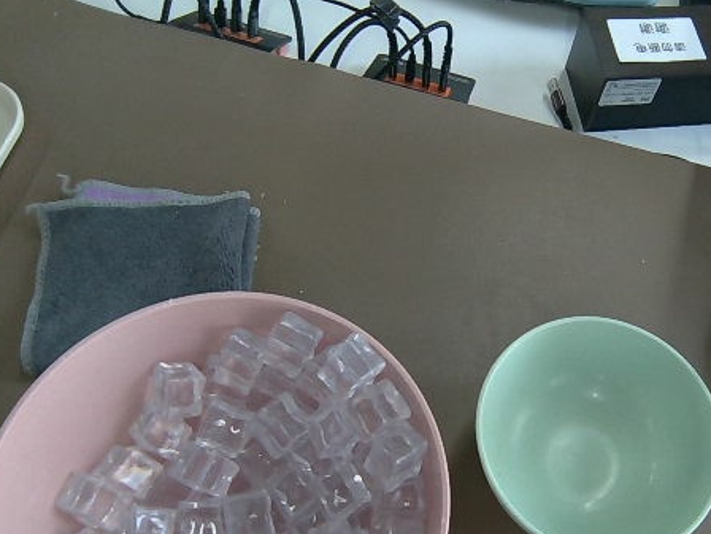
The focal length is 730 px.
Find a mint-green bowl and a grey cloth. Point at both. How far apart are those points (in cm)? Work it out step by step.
Mint-green bowl: at (599, 428), depth ≈ 43.5 cm
Grey cloth: at (122, 248), depth ≈ 45.4 cm
Gap in the image plane ≈ 31.0 cm
Depth gap = 45.4 - 43.5 = 1.9 cm
Total distance = sqrt(gap in the image plane^2 + depth gap^2) = sqrt(31.0^2 + 1.9^2) = 31.1 cm
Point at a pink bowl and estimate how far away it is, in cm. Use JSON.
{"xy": [81, 404], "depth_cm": 34.9}
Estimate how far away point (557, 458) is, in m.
0.428
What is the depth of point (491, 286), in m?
0.483
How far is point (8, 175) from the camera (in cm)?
47.5
